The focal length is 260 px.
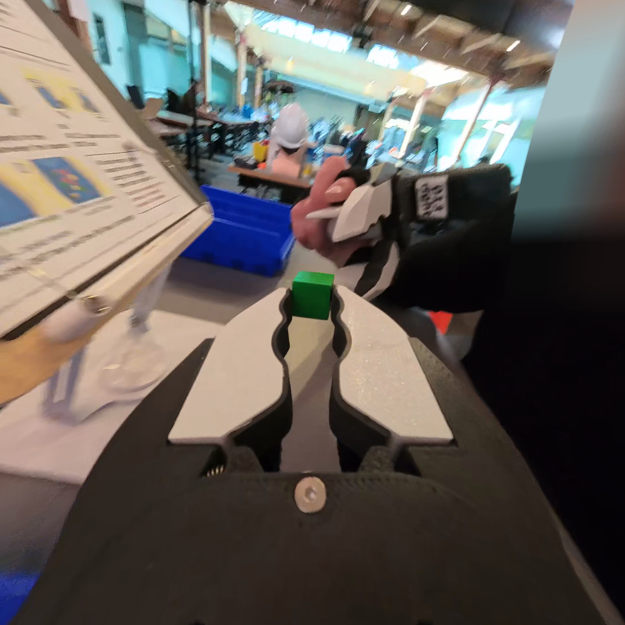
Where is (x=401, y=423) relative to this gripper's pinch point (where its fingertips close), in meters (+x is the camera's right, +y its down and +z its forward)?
(0.022, 0.038, -0.077)

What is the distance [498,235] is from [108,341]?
0.563 meters

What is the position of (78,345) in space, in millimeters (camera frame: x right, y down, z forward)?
(-133, 19, 149)

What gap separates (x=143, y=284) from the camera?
0.200 metres

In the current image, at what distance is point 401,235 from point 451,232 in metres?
0.266

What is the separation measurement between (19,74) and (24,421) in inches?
11.26

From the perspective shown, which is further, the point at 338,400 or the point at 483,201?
the point at 483,201

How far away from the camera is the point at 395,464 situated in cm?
6.4

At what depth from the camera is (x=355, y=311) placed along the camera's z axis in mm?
107

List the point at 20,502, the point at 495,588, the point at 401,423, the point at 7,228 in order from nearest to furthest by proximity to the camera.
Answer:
the point at 495,588 → the point at 401,423 → the point at 7,228 → the point at 20,502

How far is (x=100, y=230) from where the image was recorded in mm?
191

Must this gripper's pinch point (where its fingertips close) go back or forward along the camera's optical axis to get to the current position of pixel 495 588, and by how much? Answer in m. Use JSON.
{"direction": "back", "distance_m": 0.104}

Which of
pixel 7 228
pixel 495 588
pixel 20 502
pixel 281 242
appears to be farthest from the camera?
pixel 281 242

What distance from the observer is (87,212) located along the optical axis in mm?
189

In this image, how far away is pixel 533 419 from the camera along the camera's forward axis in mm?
321

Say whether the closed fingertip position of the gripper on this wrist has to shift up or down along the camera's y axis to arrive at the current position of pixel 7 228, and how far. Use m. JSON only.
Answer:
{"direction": "up", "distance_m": 0.036}

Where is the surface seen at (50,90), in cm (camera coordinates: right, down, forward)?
(-20.7, -17.6, 20.8)

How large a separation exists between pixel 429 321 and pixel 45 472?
0.583 m

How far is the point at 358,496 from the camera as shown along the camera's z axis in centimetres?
4.9

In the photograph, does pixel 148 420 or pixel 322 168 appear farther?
pixel 322 168

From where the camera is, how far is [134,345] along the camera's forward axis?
0.336 metres

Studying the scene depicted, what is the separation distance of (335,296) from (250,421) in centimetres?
6.9

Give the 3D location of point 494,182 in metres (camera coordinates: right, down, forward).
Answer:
(0.151, -0.108, 0.218)

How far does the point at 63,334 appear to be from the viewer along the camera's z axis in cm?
13.9

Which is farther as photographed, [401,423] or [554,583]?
[401,423]

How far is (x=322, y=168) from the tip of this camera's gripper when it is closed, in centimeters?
14.3

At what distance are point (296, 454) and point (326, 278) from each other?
220 millimetres
